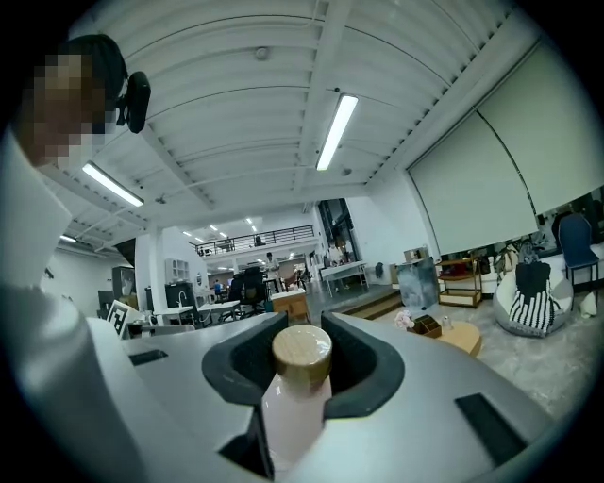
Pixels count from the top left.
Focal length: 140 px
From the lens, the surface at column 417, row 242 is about 7.8 feet away.
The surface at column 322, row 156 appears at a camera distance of 6.0 feet.
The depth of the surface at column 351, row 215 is 15.7 feet.
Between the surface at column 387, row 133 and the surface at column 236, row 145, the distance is 8.0 feet.
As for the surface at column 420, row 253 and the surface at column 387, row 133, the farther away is the surface at column 420, row 253.
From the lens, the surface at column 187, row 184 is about 6.1 feet away.
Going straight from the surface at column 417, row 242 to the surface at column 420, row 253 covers 0.8 feet.
